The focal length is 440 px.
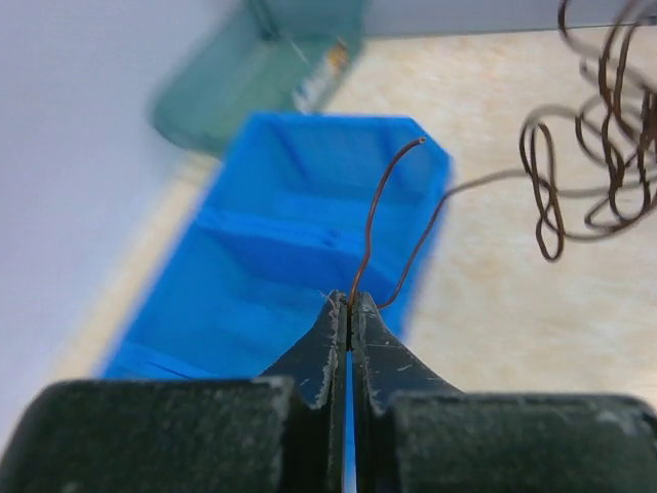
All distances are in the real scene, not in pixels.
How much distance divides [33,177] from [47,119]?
2.91 inches

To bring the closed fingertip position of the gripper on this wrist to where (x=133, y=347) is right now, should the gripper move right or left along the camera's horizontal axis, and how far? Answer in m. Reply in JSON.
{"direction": "left", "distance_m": 0.184}

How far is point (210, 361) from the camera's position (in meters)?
0.505

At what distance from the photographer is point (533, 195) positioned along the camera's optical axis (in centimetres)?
47.6

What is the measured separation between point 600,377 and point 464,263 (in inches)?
6.39

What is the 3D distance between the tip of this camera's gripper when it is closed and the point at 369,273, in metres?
0.256

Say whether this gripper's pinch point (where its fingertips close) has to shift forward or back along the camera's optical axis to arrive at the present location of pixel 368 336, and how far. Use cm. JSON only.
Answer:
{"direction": "back", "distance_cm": 4.8}

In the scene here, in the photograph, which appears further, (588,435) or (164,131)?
(164,131)

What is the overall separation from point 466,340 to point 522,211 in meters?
0.159

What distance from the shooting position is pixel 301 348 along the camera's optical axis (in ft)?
0.317

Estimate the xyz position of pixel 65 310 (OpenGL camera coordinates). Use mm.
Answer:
(-358, -88, -619)

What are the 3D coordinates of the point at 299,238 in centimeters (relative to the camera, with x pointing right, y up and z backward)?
(-2.6, 0.7, -41.2)

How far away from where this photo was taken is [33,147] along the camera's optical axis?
55.7cm

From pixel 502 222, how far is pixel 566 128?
14.8 centimetres

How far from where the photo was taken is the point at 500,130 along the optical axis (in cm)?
53.8

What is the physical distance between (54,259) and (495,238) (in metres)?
0.556

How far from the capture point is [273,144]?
1.802 feet

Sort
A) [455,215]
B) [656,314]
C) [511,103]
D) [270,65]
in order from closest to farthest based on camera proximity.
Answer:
[656,314] → [455,215] → [511,103] → [270,65]

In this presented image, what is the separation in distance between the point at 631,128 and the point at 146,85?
648 mm

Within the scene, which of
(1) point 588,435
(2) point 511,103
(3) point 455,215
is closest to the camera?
(1) point 588,435

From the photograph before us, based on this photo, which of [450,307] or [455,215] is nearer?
[450,307]

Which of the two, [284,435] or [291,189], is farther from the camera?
[291,189]

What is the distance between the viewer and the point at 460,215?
1.625ft

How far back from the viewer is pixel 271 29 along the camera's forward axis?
82.9cm

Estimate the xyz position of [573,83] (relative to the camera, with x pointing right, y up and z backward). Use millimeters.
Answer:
(307, 204, -536)

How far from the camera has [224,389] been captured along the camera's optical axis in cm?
3.5

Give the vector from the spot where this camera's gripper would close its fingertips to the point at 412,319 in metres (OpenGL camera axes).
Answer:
(0.078, -0.056, -0.303)
